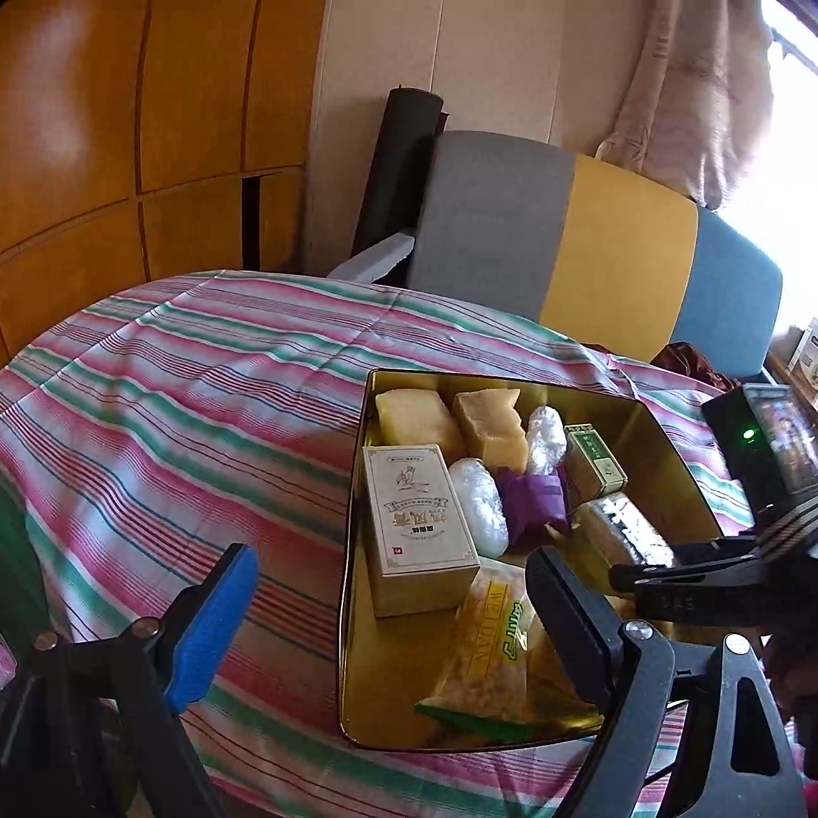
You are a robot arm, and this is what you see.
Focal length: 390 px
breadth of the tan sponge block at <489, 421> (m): 0.045
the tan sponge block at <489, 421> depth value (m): 0.289
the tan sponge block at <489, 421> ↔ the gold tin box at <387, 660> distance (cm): 18.5
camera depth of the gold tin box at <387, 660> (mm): 194
